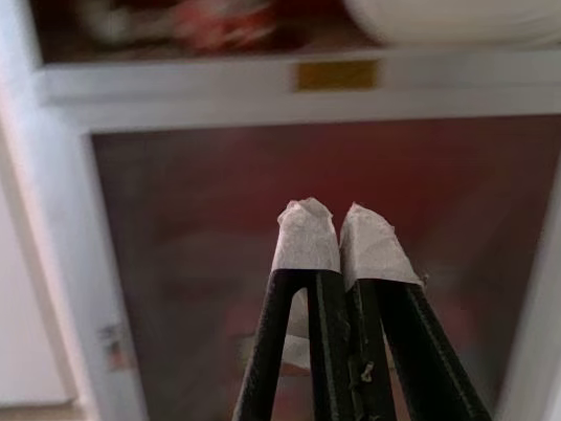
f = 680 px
Can you tell if the spot at x=216, y=164 is closer to the camera than the spot at x=161, y=317? Return a boolean.
True

what is distance between the spot at x=216, y=164 and the spot at x=249, y=204
Report lengths in inches.
2.6 inches

Estimate depth: the spot at x=241, y=235. Report lengths in inches.
33.5 inches

